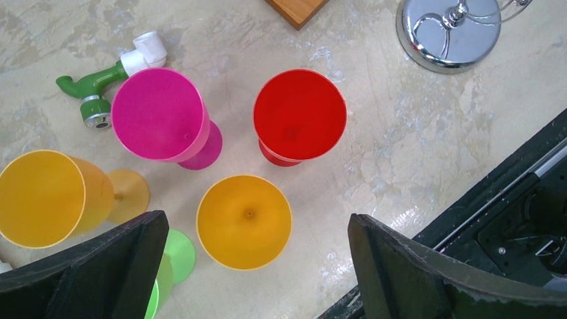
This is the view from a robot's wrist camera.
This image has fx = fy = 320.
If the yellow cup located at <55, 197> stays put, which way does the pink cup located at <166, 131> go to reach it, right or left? left
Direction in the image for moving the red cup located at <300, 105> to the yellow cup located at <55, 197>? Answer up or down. down
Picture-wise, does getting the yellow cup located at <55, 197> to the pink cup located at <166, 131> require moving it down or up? up
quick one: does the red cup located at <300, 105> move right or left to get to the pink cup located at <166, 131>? left
